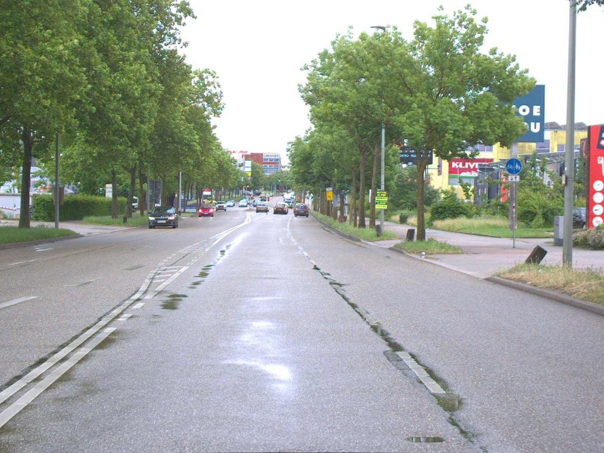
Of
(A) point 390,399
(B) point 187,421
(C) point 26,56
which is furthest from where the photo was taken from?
(C) point 26,56

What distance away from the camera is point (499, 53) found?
43708 millimetres

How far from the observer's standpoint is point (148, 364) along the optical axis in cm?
1235

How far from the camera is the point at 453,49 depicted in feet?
141

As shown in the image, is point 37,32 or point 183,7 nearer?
point 37,32

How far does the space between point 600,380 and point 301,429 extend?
3.67m

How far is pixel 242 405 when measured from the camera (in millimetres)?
9857

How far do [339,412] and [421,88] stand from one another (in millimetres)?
39502

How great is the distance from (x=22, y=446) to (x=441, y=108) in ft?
118

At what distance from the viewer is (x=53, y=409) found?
958cm

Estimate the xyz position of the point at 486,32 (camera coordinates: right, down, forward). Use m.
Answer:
(6.20, -6.46, 43.41)

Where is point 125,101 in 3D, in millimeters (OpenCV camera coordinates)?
(-6858, -4831, 50334)

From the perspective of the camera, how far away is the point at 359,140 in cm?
7541

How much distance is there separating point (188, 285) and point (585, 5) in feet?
30.2

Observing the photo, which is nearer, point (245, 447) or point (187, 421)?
point (245, 447)

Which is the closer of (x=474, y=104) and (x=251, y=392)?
(x=251, y=392)

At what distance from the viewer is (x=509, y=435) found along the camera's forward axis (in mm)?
8767

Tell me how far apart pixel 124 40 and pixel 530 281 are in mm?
30061

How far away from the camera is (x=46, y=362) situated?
12515 millimetres

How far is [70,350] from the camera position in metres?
13.4

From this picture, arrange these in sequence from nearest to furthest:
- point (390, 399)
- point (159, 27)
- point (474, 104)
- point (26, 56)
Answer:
point (390, 399) → point (26, 56) → point (474, 104) → point (159, 27)

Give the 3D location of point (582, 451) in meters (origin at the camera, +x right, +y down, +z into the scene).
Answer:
(1.77, 1.41, 8.18)

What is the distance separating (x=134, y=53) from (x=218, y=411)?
142ft
